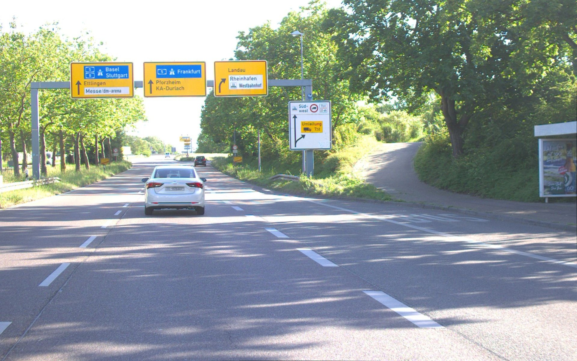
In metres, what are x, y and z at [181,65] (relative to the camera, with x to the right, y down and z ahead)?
(-5.83, -6.14, 57.19)

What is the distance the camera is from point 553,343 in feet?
28.3

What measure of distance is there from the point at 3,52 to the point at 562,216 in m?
47.6

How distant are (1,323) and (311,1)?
186 ft

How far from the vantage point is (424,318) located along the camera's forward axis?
10.2m

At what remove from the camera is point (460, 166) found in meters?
43.7

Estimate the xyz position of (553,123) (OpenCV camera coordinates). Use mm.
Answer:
(8409, -1666, 32505)

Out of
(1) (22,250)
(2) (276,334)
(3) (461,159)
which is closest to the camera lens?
(2) (276,334)

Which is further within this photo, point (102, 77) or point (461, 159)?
point (102, 77)

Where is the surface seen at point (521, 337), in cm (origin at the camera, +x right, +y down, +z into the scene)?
(204, 138, 895)

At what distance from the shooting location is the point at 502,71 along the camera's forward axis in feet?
126

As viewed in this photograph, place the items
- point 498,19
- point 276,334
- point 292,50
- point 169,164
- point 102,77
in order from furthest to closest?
point 292,50 → point 102,77 → point 498,19 → point 169,164 → point 276,334

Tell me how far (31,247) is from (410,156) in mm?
37881

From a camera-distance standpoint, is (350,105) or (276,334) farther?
(350,105)

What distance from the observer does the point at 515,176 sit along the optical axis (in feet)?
123

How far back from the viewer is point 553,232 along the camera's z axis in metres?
22.3

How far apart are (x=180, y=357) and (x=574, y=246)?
40.7 ft

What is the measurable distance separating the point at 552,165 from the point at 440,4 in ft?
24.3

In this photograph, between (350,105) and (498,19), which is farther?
(350,105)

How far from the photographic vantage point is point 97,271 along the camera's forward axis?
1410cm

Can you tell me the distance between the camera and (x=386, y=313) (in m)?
10.4

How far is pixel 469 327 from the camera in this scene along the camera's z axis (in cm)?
947

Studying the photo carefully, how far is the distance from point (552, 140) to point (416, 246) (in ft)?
51.9
